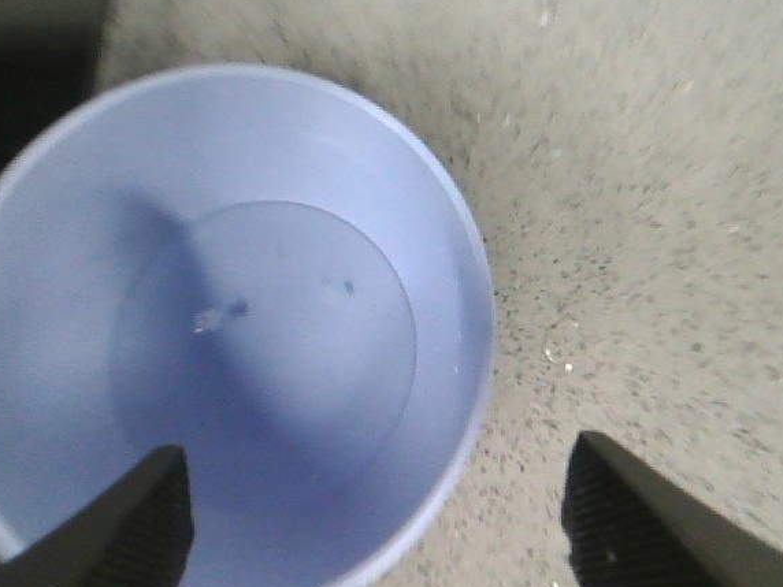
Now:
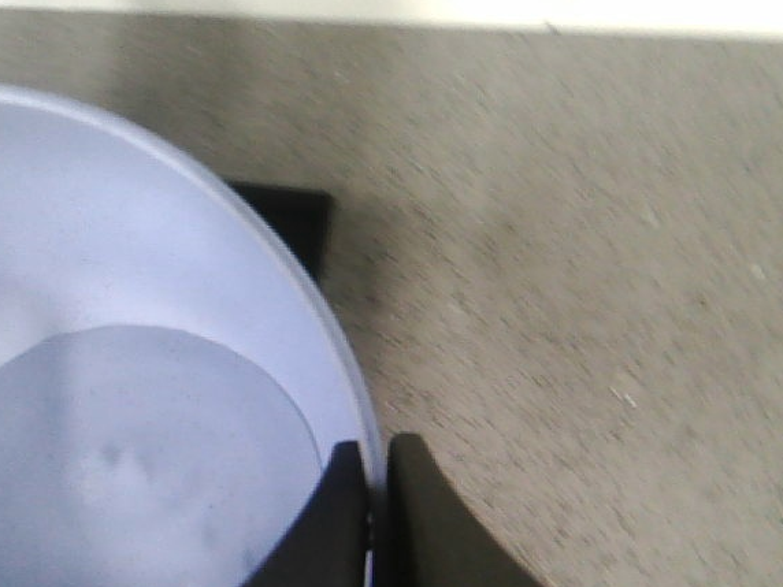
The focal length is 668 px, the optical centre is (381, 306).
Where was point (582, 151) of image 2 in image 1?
out of view
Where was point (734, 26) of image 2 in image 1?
out of view
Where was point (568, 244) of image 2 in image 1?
out of view
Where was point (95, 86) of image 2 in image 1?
out of view
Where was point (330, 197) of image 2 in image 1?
out of view
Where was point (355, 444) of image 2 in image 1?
on the gripper
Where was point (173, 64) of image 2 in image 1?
out of view
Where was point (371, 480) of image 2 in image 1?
on the gripper
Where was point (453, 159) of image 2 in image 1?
out of view
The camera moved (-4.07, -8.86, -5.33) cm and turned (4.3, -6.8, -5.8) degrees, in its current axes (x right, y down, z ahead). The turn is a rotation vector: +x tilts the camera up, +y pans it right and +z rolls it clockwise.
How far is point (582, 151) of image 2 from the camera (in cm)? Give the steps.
Same point in image 1: out of view, so can't triangulate
Depth by eye ≈ 35.0 cm
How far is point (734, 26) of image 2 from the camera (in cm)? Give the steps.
Same point in image 1: out of view, so can't triangulate
Depth by eye ≈ 35.7 cm
